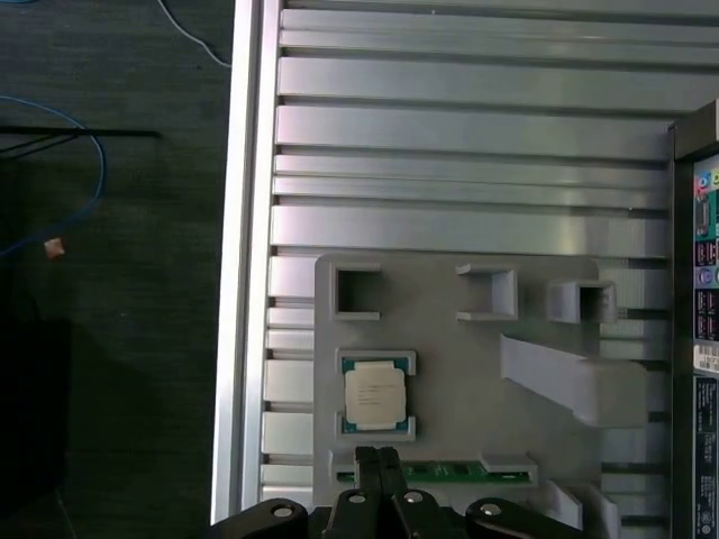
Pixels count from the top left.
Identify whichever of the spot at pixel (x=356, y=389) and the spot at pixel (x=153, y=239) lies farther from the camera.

The spot at pixel (x=153, y=239)

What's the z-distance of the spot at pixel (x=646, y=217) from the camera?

Approx. 34.8 cm

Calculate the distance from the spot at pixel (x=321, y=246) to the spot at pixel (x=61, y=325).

Approx. 111.2 cm

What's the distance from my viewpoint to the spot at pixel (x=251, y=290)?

Approx. 34.3 cm

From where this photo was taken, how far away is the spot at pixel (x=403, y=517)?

Approx. 9.6 cm

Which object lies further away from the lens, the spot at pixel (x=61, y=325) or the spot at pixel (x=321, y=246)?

The spot at pixel (x=61, y=325)

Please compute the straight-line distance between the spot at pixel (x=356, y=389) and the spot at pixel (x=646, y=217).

Approx. 26.4 cm

